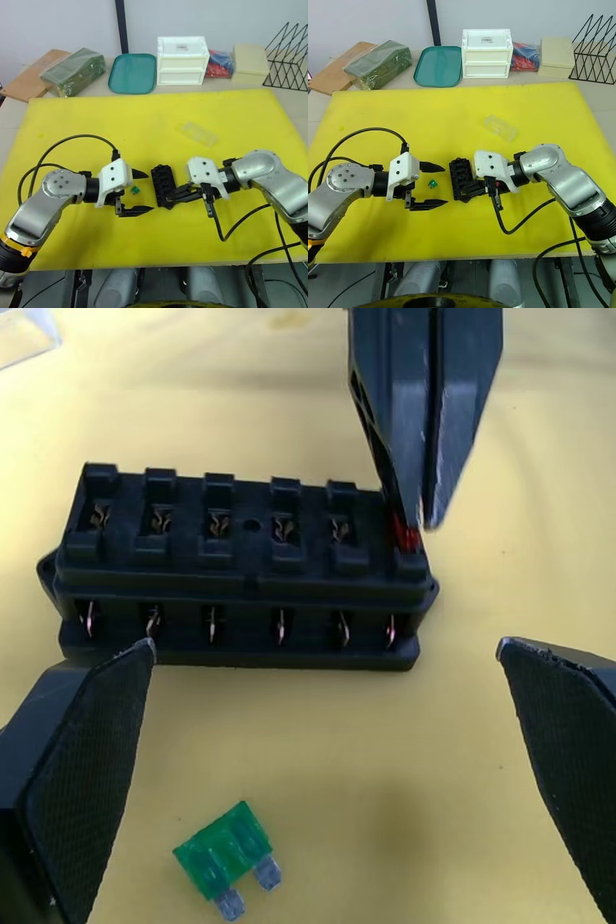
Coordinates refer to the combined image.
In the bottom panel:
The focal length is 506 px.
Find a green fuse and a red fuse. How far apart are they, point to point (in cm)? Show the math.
Green fuse: at (226, 866), depth ≈ 10.4 cm
Red fuse: at (405, 539), depth ≈ 12.2 cm
Difference in the image plane ≈ 8.2 cm
Depth difference = 12.2 - 10.4 = 1.8 cm
Straight-line distance = √(difference in the image plane² + depth difference²) = √(8.2² + 1.8²) = 8.4 cm
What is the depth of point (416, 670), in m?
0.137
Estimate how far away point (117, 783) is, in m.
0.081
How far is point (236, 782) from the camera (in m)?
0.119
